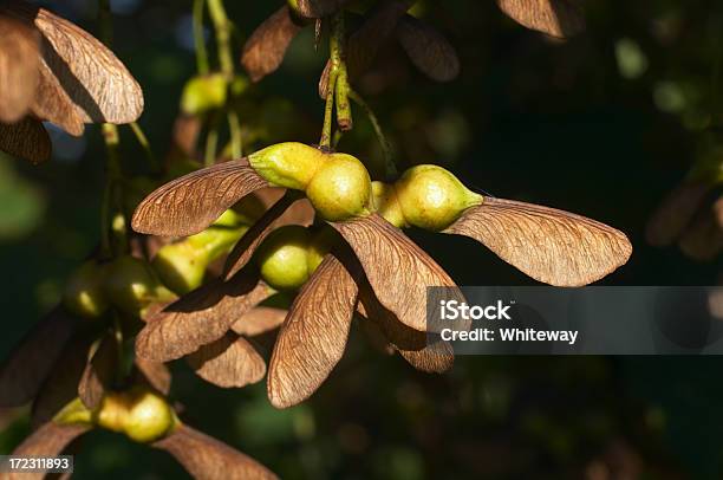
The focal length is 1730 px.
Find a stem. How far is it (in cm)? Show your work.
Position in the image: (340, 71)
Edge pixels: (336, 13), (345, 130)
Size in the image = sqrt((345 - 336)^2 + (130 - 13)^2) = 117 px
Actual size ≈ 1.7 cm
Distance = focal length * actual size / size in the image = 1730 * 1.7 / 117 = 25.1 cm
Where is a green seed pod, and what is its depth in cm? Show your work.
Position in the image: (195, 254)
Edge pixels: (161, 280), (247, 227)
Size in the image = sqrt((247 - 161)^2 + (280 - 227)^2) = 101 px
Actual size ≈ 1.7 cm
Distance = focal length * actual size / size in the image = 1730 * 1.7 / 101 = 29.1 cm
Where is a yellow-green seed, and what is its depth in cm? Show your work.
Position in the image: (432, 198)
Edge pixels: (395, 189), (477, 203)
Size in the image = sqrt((477 - 395)^2 + (203 - 189)^2) = 83 px
Actual size ≈ 1.2 cm
Distance = focal length * actual size / size in the image = 1730 * 1.2 / 83 = 25.0 cm
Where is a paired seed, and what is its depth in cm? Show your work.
Position in the image: (318, 177)
Edge pixels: (256, 151), (370, 201)
Size in the image = sqrt((370 - 256)^2 + (201 - 151)^2) = 124 px
Actual size ≈ 1.8 cm
Distance = focal length * actual size / size in the image = 1730 * 1.8 / 124 = 25.1 cm
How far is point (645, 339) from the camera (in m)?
0.34
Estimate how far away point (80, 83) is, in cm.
24.6
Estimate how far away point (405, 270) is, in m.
0.24
